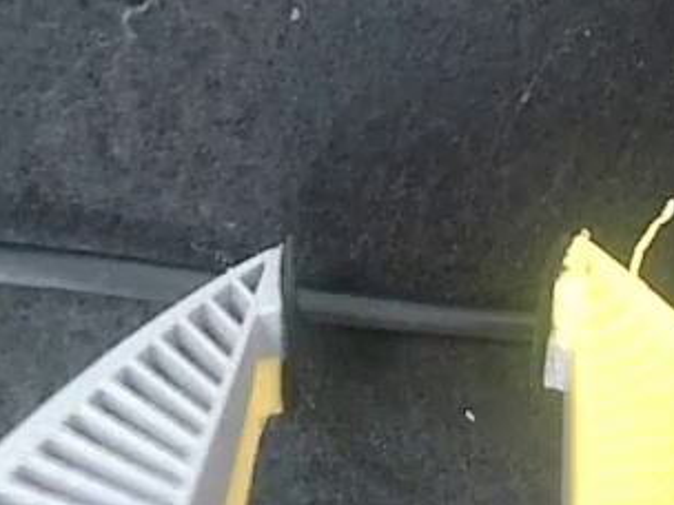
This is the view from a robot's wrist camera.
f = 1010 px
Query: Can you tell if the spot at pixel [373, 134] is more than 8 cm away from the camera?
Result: yes
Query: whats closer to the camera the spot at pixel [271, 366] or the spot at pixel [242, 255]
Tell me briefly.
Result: The spot at pixel [271, 366] sits closer.
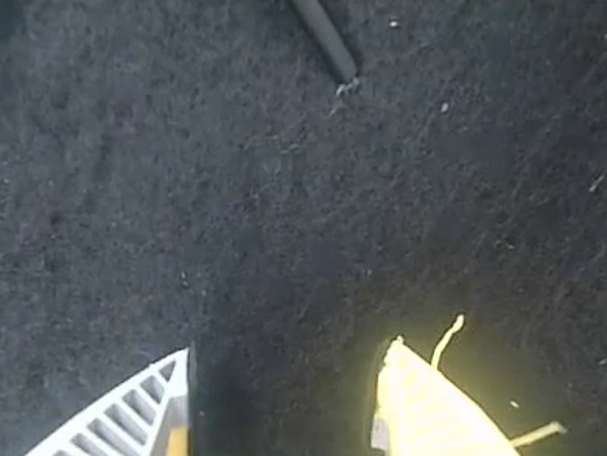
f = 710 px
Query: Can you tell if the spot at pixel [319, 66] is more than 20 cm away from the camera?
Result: no
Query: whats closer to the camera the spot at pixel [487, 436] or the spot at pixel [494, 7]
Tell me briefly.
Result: The spot at pixel [487, 436] sits closer.
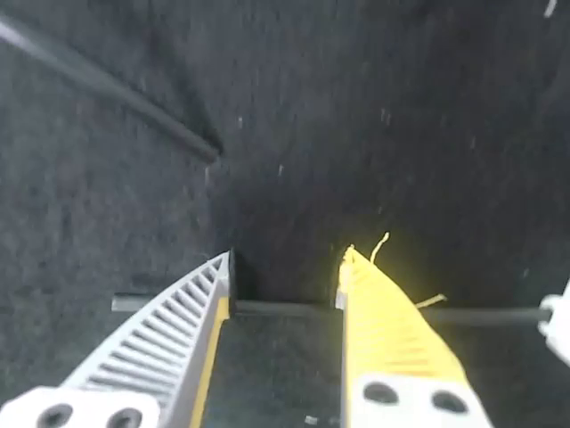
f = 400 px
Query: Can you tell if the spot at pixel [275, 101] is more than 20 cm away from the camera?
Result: no
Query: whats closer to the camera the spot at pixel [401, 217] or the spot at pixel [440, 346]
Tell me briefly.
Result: The spot at pixel [440, 346] sits closer.
